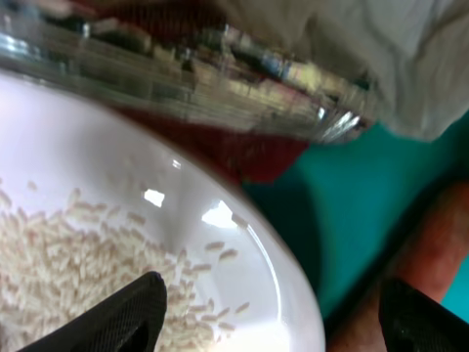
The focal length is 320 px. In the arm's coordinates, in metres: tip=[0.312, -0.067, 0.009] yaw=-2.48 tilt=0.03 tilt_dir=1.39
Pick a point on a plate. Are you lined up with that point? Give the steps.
Plate: at (44, 140)
Spot straight below the gripper: (272, 266)
Offset right in the image ≈ -0.064 m
Offset up in the image ≈ 0.042 m
Image right, in the arm's axes = (cos(yaw), sin(yaw)) = (cos(-2.48), sin(-2.48)) = (-0.789, -0.614)
Image up, in the arm's axes = (-sin(yaw), cos(yaw)) = (0.614, -0.789)
Move = offset right × image right + offset up × image up = -0.064 × (-0.789, -0.614) + 0.042 × (0.614, -0.789) = (0.076, 0.006) m
Target = tip + move = (0.312, -0.067) + (0.076, 0.006) = (0.388, -0.061) m
Length of the move = √(0.076² + 0.006²) = 0.076 m
Lined up (within 0.02 m)? 0.076 ≥ 0.02, so no
